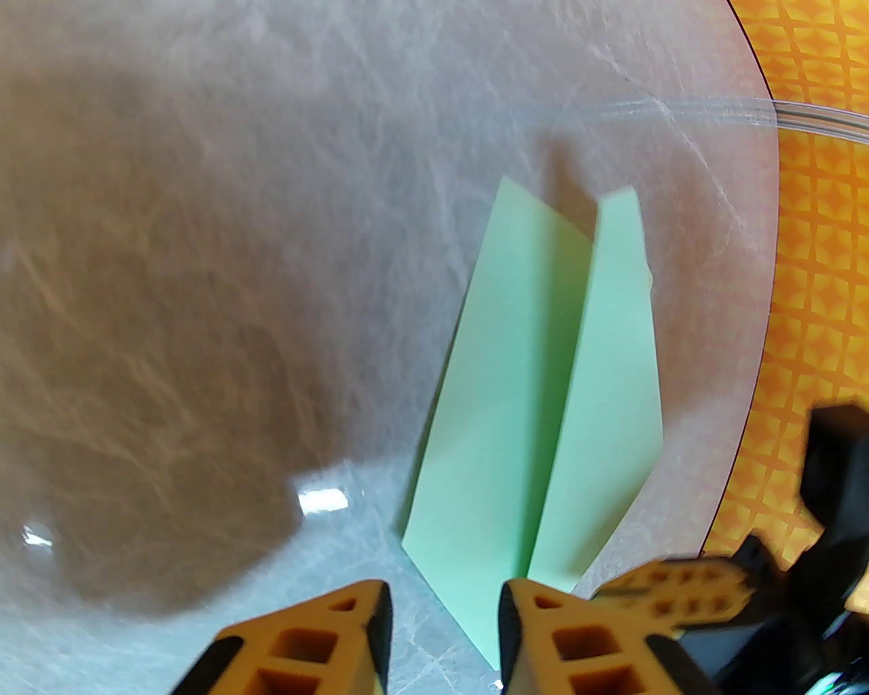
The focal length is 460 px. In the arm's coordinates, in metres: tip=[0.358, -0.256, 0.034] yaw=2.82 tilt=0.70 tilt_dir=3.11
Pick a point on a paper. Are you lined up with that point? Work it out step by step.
Paper: at (490, 520)
Where the gripper would land if lowered vertically: (346, 524)
Error right in the picture ≈ 0.054 m
Error up in the picture ≈ -0.022 m
Picture right, in the arm's axes = (cos(yaw), sin(yaw)) = (cos(2.82), sin(2.82)) = (-0.949, 0.316)
Picture up, in the arm's axes = (-sin(yaw), cos(yaw)) = (-0.316, -0.949)
Move = error right * picture right + error up * picture up = 0.054 * (-0.949, 0.316) + (-0.022) * (-0.316, -0.949) = (-0.044, 0.038) m
Goal = tip + move = (0.358, -0.256) + (-0.044, 0.038) = (0.314, -0.218) m
Length of the move = sqrt((-0.044)^2 + 0.038^2) = 0.058 m
Lined up (within 0.02 m)? 0.058 >= 0.02, so no
